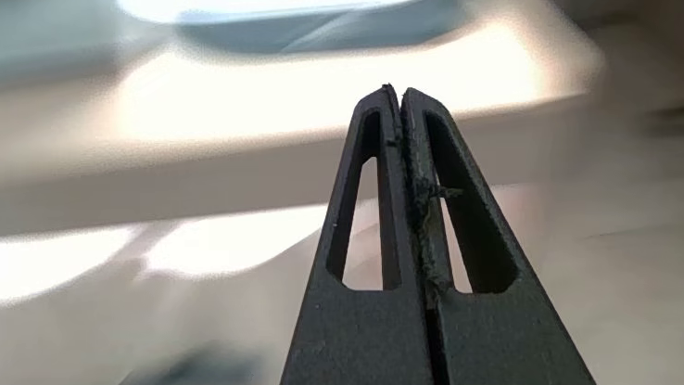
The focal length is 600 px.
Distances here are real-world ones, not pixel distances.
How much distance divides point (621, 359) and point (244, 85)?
3.840ft

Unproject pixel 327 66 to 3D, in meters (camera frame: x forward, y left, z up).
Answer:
(0.566, 0.014, 0.120)

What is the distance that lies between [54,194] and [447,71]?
0.356 metres

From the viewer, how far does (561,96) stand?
51.7cm

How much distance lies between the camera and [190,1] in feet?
1.920

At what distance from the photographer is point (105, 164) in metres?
0.481

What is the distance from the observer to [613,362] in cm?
134.8

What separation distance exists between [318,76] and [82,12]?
0.238 meters

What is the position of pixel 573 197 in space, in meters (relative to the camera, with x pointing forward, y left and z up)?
(1.714, -0.659, -0.012)

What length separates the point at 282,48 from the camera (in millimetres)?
582

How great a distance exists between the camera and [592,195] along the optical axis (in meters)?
1.725

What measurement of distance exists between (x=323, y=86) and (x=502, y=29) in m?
0.209

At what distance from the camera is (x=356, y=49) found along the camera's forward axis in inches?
23.27

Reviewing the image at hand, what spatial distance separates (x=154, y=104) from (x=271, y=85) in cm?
10.3

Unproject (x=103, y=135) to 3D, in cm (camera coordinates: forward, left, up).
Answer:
(48.8, 19.3, 4.6)

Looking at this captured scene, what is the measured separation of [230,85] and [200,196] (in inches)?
4.08

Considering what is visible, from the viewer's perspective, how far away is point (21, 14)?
56.9 cm

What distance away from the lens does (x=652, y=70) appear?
2185mm
